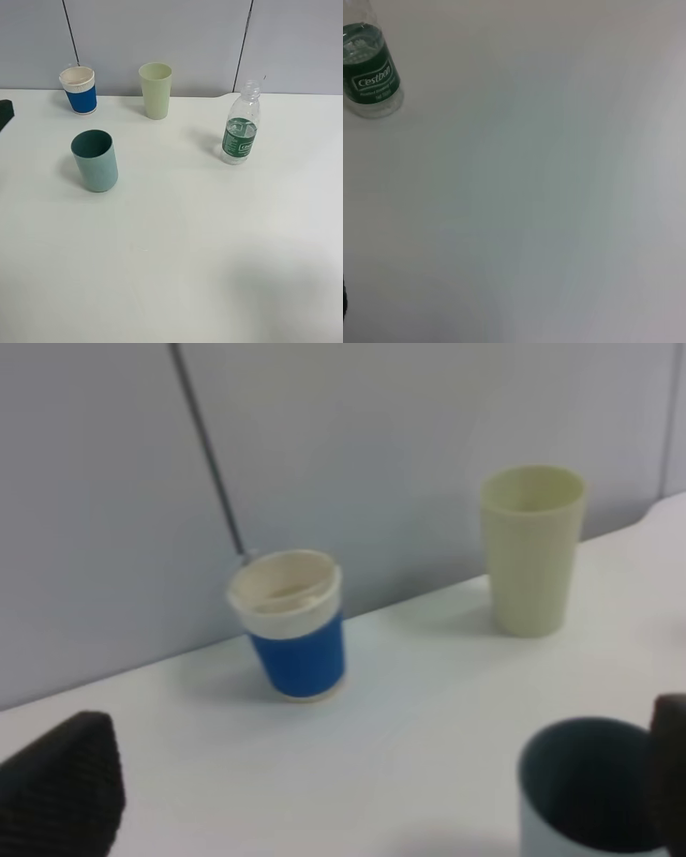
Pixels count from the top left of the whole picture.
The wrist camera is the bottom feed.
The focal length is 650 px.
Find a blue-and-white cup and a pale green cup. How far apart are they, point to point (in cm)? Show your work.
Blue-and-white cup: pixel (290, 623), depth ~ 46.2 cm
Pale green cup: pixel (529, 548), depth ~ 49.0 cm
Gap in the image plane ~ 18.6 cm
Depth gap = 49.0 - 46.2 = 2.8 cm
Straight-line distance = sqrt(gap in the image plane**2 + depth gap**2) = sqrt(18.6**2 + 2.8**2) = 18.8 cm
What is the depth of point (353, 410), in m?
0.530
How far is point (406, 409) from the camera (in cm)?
54.5
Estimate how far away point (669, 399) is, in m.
0.633
